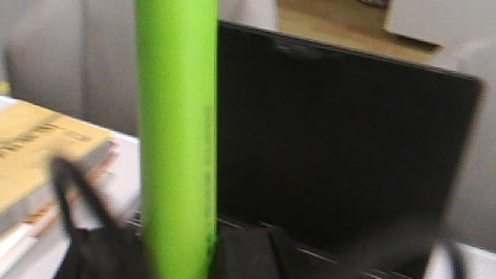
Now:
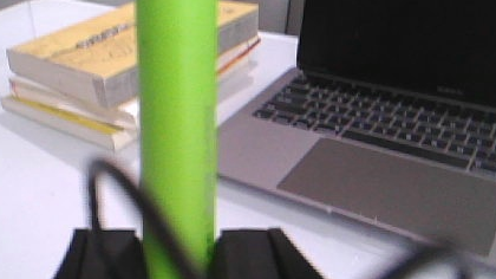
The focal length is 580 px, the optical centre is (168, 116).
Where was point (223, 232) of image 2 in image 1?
on the gripper
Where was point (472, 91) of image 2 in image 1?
[288, 223]
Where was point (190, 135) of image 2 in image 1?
moved
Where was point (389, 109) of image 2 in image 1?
hidden
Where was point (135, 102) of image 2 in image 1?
out of view
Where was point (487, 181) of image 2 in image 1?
out of view
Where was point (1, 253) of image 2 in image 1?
out of view
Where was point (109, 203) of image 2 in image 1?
out of view
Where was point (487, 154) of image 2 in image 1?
out of view
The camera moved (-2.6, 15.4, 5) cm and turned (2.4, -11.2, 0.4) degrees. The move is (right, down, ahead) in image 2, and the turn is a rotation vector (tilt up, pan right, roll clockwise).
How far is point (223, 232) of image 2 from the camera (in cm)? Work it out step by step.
In image 1: it moves with the camera, so can't triangulate
Estimated depth ≈ 11.0 cm
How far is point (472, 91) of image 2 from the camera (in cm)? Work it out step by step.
In image 1: (288, 223)
Lens distortion: small
Corrected for the turn = (288, 223) rotated by (-2.4, 11.2, -0.4) degrees = (416, 255)
Shift in y = 255 - 91 = 164 px
Pixels from centre = 255 - 116 = 139 px
Depth = (focal length * move down - pixels from centre * move ahead) / shift = (580 * 15.4 - 139 * 5) / 164 = (8932 - 695) / 164 = 8237 / 164 = 50.2 cm
